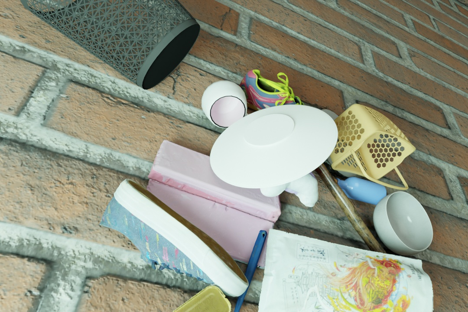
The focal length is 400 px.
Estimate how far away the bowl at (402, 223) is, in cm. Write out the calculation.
Endpoints: (402, 191), (402, 255)
Actual span ≈ 13.6 cm
Span in the image = 255 - 191 = 64 px
Distance from the camera = focal length * actual span / span in the image = 400 * 13.6 / 64 = 85.0 cm
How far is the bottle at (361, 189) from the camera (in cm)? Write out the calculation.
Endpoints: (337, 182), (386, 194)
Actual span ≈ 11.1 cm
Span in the image = sqrt((386 - 337)^2 + (194 - 182)^2) = 50 px
Distance from the camera = focal length * actual span / span in the image = 400 * 11.1 / 50 = 88.8 cm
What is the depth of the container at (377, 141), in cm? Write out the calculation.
Endpoints: (334, 121), (415, 148)
Actual span ≈ 18.1 cm
Span in the image = sqrt((415 - 334)^2 + (148 - 121)^2) = 85 px
Distance from the camera = focal length * actual span / span in the image = 400 * 18.1 / 85 = 85.2 cm
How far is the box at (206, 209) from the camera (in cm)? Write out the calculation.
Endpoints: (155, 157), (272, 227)
Actual span ≈ 23.1 cm
Span in the image = sqrt((272 - 155)^2 + (227 - 157)^2) = 136 px
Distance from the camera = focal length * actual span / span in the image = 400 * 23.1 / 136 = 67.9 cm
